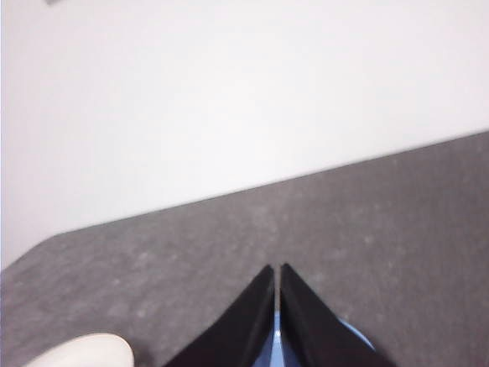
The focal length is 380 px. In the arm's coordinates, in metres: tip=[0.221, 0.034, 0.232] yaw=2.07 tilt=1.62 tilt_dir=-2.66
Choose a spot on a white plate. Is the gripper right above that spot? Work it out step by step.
White plate: pixel (97, 355)
Spot straight below the gripper: below the image
Offset right in the image: about -0.295 m
Offset up in the image: about 0.265 m
Image right, in the arm's axes = (cos(yaw), sin(yaw)) = (cos(2.07), sin(2.07)) = (-0.479, 0.878)
Image up, in the arm's axes = (-sin(yaw), cos(yaw)) = (-0.878, -0.479)
Move = offset right * image right + offset up * image up = -0.295 * (-0.479, 0.878) + 0.265 * (-0.878, -0.479) = (-0.091, -0.386) m
Goal = tip + move = (0.221, 0.034) + (-0.091, -0.386) = (0.130, -0.352) m
Distance to move = sqrt((-0.091)^2 + (-0.386)^2) = 0.397 m
Lined up (within 0.02 m)? 0.397 >= 0.02, so no
